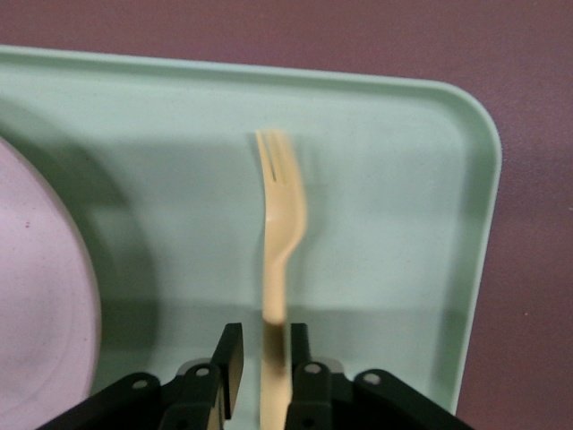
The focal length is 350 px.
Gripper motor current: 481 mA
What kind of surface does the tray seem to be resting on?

It rests on a plain, dull reddish-brown surface.

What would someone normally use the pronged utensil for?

It is normally used for picking up and eating food.

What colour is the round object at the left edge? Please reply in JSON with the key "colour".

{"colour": "pale pink"}

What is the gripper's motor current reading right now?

It reads 481 mA.

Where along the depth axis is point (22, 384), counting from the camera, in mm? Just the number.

177

